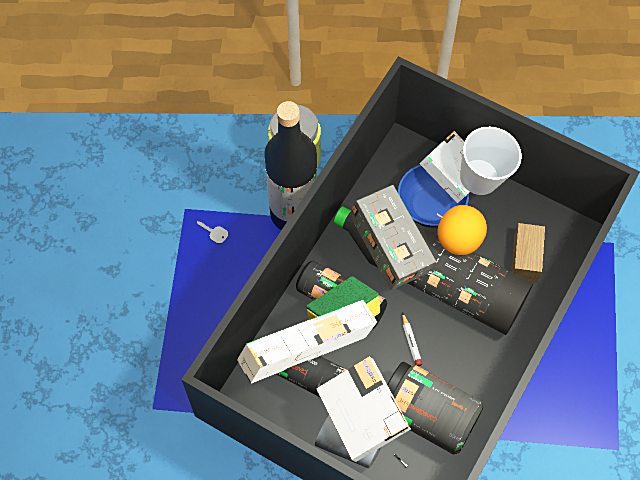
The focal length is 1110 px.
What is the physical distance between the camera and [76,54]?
2.94m

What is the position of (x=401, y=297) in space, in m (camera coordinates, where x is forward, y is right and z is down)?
(1.705, 0.125, 0.088)

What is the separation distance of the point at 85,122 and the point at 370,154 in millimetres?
479

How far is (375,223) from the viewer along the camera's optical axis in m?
1.59

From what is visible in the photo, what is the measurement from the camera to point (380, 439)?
1492mm

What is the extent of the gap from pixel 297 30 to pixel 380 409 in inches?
55.05

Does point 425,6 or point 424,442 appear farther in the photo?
point 425,6

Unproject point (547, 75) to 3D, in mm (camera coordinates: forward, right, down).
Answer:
(2908, 597, -431)

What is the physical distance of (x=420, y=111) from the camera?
1.77 meters

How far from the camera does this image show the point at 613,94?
2.88 metres

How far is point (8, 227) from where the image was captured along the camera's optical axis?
176.3 centimetres

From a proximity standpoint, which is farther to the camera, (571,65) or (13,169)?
(571,65)

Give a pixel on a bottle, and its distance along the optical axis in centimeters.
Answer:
(288,165), 157.5 centimeters

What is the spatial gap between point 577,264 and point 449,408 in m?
0.35

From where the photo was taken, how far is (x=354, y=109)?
286.5 centimetres

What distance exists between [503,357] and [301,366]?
0.31 metres

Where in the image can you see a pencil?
[411,341]

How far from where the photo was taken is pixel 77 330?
66.40 inches

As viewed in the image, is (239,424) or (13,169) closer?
(239,424)
